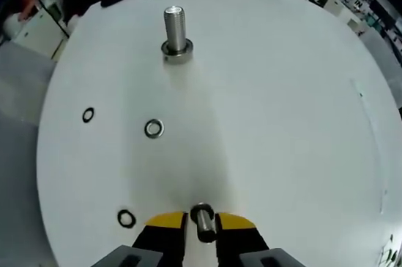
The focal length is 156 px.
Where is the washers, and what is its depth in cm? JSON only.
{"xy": [153, 127], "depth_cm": 14.3}
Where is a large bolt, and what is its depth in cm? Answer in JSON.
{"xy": [175, 33], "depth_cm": 12.2}
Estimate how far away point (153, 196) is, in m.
0.129
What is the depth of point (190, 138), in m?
0.140
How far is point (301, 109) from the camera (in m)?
0.149
